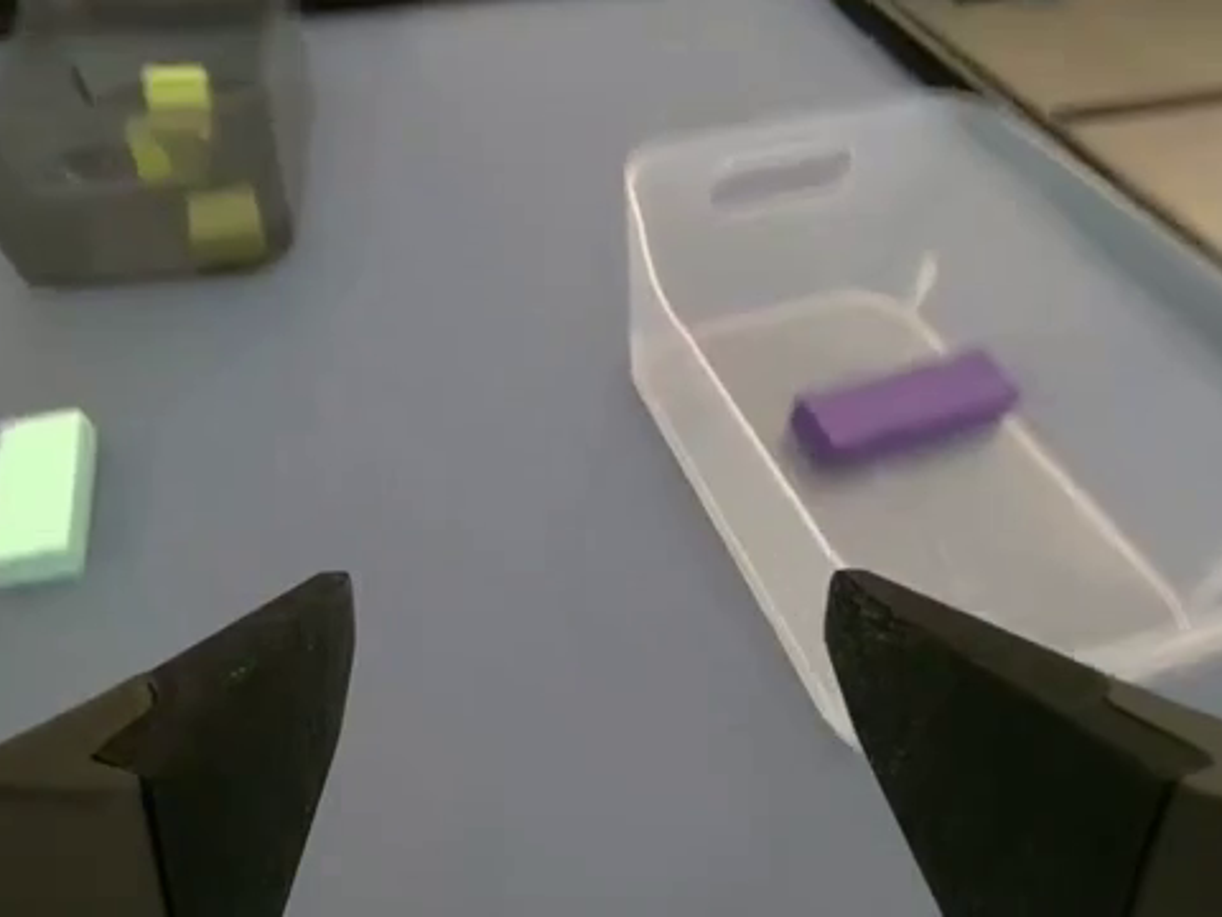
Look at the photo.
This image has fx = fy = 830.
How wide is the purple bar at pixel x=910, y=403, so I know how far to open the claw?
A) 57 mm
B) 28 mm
B
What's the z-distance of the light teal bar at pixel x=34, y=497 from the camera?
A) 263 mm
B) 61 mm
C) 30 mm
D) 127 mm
A
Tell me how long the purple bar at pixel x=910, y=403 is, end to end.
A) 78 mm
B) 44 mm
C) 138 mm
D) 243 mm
A
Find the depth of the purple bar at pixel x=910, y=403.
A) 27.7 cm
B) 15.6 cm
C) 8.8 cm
A
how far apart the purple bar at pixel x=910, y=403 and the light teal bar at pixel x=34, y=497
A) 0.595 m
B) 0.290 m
B
